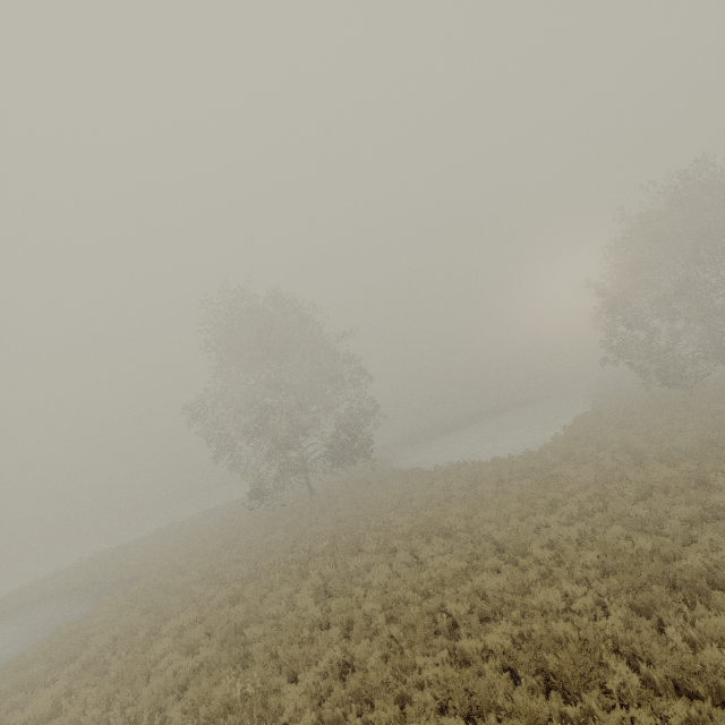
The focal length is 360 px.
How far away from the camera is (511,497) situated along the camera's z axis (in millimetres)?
14938

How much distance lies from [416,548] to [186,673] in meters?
7.91

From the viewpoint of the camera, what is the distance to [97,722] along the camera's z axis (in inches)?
349

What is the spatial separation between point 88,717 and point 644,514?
15485 mm

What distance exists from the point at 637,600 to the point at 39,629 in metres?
26.0

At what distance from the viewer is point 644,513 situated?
10695 millimetres

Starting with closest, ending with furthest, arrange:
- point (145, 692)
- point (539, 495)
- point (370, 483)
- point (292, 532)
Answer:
point (145, 692), point (539, 495), point (292, 532), point (370, 483)

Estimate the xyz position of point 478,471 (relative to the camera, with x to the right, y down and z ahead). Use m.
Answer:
(6.98, 6.57, 21.78)

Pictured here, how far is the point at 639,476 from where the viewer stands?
1326 centimetres

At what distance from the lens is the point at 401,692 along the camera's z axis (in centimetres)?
698

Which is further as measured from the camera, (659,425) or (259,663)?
(659,425)

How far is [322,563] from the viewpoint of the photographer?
44.9ft

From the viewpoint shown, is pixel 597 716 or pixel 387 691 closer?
pixel 597 716

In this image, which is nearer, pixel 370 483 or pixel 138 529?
pixel 370 483

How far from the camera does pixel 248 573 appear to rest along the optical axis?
15.9m

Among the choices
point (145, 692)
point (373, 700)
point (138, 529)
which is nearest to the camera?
point (373, 700)

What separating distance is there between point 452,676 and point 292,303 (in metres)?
26.4

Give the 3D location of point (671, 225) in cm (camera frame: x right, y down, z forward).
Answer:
(1917, -848, 2252)

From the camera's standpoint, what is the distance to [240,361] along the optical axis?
91.8 ft

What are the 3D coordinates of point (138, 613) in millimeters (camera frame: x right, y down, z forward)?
(-9181, 10296, 14875)

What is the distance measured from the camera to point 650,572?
7875 mm

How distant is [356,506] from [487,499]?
9117 millimetres

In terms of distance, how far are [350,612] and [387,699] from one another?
339cm
